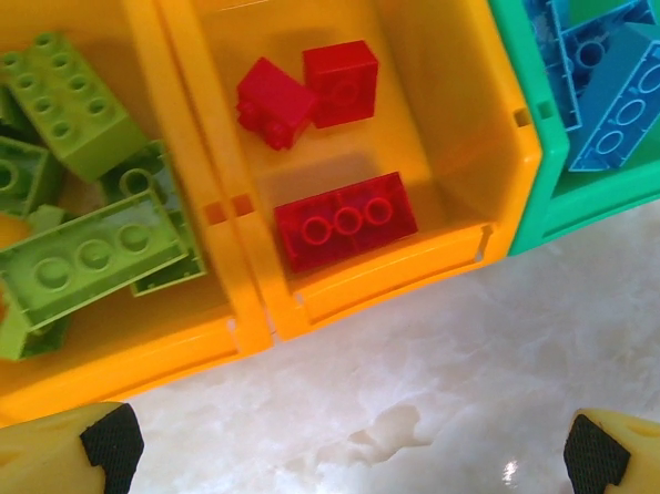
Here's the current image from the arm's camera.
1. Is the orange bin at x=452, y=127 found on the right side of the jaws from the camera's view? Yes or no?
yes
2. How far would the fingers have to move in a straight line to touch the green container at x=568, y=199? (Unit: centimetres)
Roughly 17.2 centimetres.
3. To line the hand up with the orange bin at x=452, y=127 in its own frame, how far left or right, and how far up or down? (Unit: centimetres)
The in-plane displacement from the gripper axis to the orange bin at x=452, y=127 amounts to 4.8 centimetres right and 4.1 centimetres up.
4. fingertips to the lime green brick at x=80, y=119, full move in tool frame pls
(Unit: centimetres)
Approximately 11.0 centimetres left, 5.0 centimetres up and 11.4 centimetres forward.
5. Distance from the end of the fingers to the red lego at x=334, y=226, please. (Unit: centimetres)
About 12.9 centimetres.
